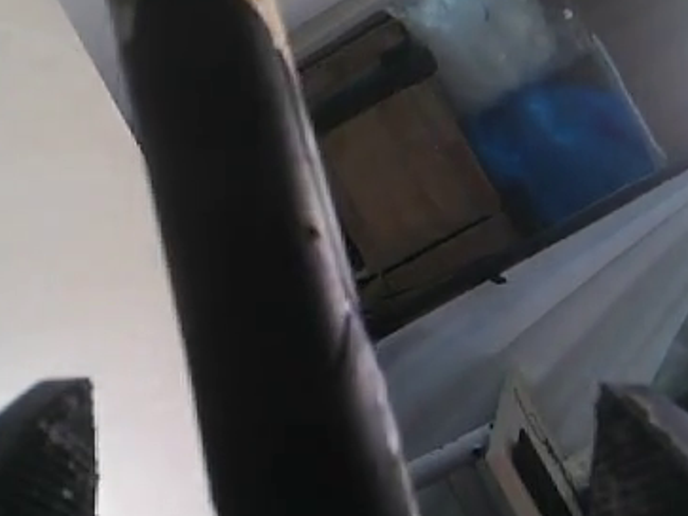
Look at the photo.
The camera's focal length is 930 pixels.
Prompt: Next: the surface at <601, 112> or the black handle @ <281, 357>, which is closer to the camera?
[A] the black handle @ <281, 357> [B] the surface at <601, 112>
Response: [A] the black handle @ <281, 357>

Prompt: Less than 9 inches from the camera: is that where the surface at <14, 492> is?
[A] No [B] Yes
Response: [B] Yes

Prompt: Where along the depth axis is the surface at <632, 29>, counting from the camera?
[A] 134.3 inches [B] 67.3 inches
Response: [A] 134.3 inches

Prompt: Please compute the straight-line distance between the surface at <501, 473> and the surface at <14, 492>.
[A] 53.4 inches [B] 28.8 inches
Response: [A] 53.4 inches

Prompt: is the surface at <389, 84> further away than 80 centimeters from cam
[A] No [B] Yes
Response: [B] Yes

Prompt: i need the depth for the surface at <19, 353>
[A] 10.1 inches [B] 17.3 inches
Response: [B] 17.3 inches

